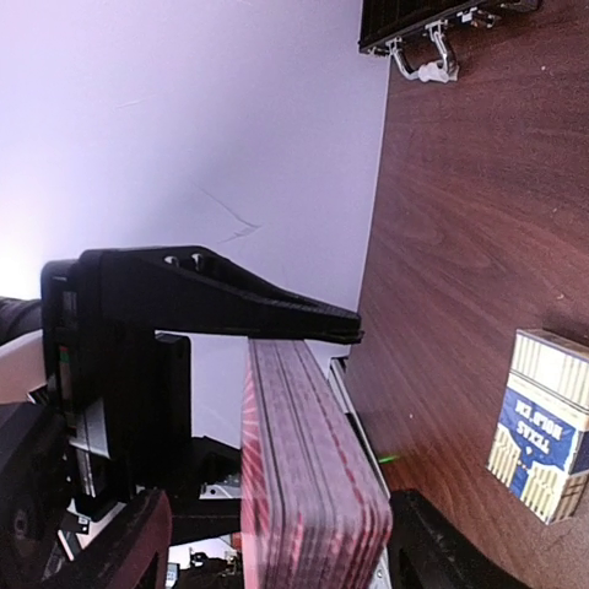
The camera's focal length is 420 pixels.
- remaining stroke from the jaw tips to the striped blue-and-cream card box at (561, 387): 73 mm.
- the striped blue-and-cream card box at (561, 387) left-right relation to gripper: Right.
